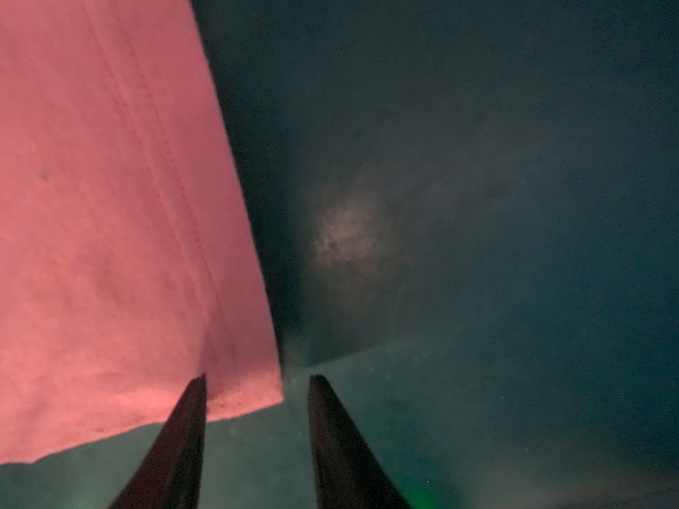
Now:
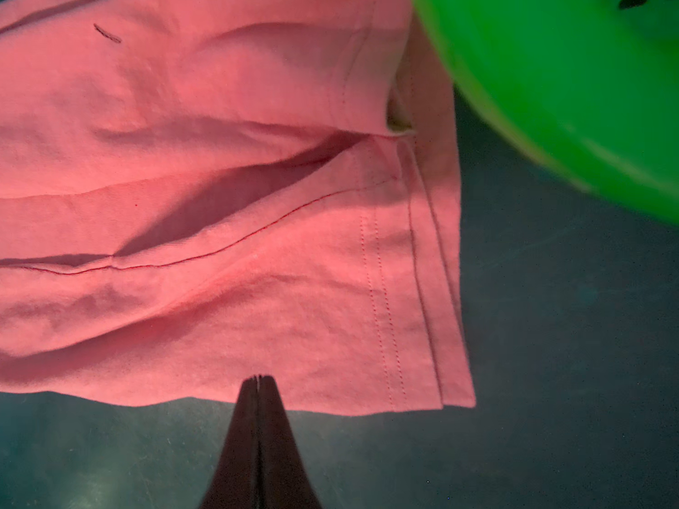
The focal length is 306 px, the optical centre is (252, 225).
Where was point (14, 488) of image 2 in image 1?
out of view
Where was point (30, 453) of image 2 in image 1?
out of view
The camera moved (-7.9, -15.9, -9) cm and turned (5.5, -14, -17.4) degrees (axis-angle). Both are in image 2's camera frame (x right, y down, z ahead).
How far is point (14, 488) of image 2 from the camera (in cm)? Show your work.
In image 1: out of view, so can't triangulate
Depth ≈ 27.6 cm
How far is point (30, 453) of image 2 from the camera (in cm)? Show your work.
In image 1: out of view, so can't triangulate
Depth ≈ 25.7 cm
